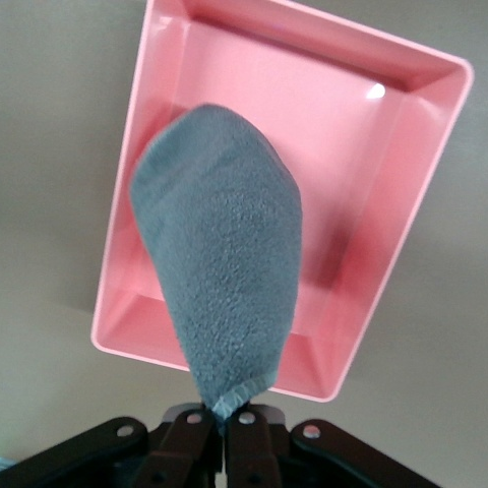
required jaw opening for the grey cloth at <217, 202> = 6.4 cm.
depth reading for the grey cloth at <217, 202> = 17.3 cm.
